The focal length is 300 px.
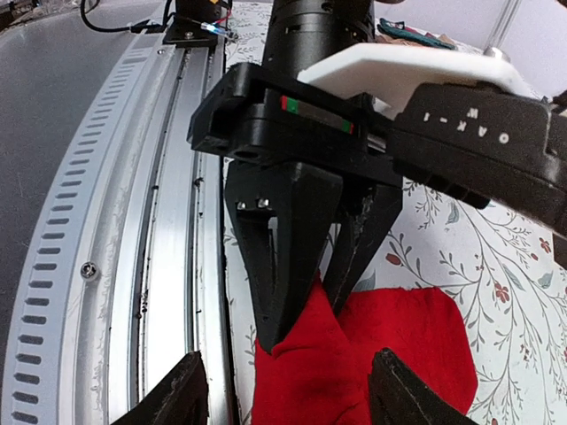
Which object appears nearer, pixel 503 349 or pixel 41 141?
pixel 503 349

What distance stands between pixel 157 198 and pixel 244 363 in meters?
0.12

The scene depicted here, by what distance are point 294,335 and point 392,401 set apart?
1.77 inches

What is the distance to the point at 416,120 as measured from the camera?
6.2cm

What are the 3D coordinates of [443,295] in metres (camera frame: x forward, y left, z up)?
(0.158, -0.094, -0.050)

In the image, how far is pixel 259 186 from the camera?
0.12m

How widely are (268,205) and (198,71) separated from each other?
0.810 ft

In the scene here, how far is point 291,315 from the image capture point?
10.8 centimetres

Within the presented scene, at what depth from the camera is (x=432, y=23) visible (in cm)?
60.6

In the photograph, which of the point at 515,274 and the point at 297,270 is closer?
the point at 297,270

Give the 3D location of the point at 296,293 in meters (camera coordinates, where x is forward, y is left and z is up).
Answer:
(0.107, -0.004, -0.030)

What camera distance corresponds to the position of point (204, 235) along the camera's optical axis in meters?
0.17

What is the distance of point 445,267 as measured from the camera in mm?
179

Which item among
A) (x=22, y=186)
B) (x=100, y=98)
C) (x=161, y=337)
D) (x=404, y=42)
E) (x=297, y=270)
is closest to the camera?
(x=297, y=270)

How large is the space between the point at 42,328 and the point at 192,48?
33.8 centimetres

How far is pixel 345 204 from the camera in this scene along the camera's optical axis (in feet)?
0.40

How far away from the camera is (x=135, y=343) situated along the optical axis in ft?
0.42
